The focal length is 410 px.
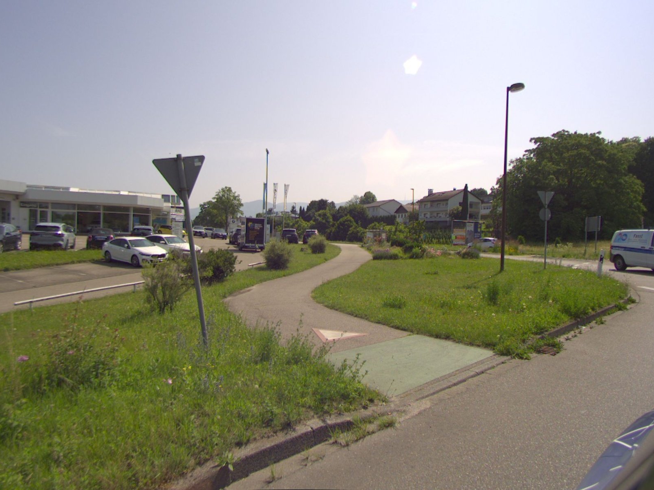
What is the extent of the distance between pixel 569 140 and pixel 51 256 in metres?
89.5

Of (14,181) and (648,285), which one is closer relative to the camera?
(648,285)

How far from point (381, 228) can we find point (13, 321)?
6035 centimetres

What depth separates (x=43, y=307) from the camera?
10329 millimetres

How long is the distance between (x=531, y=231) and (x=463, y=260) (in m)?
62.6

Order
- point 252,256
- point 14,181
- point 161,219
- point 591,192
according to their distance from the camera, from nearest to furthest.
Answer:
point 252,256 → point 14,181 → point 161,219 → point 591,192

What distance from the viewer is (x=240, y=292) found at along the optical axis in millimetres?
12847

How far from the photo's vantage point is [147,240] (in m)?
22.4

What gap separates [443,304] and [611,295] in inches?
162

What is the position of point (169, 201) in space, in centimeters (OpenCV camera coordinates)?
(-2191, -590, 5518)

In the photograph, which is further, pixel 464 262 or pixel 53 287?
pixel 464 262

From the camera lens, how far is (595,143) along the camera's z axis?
7922 cm

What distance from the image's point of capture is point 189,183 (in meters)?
4.58

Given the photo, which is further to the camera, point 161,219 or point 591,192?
point 591,192

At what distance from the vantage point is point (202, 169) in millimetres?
4646

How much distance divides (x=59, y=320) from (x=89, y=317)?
706mm

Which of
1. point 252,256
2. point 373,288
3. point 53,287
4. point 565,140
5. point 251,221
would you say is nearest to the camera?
point 373,288

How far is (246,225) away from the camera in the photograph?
31415 millimetres

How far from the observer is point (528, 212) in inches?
3156

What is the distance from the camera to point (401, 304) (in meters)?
8.97

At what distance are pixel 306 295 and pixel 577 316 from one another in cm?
677

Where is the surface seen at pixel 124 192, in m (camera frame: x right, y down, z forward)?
(-27.46, -6.92, 53.35)

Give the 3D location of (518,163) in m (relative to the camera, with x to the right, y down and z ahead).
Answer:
(37.15, -15.24, 81.29)
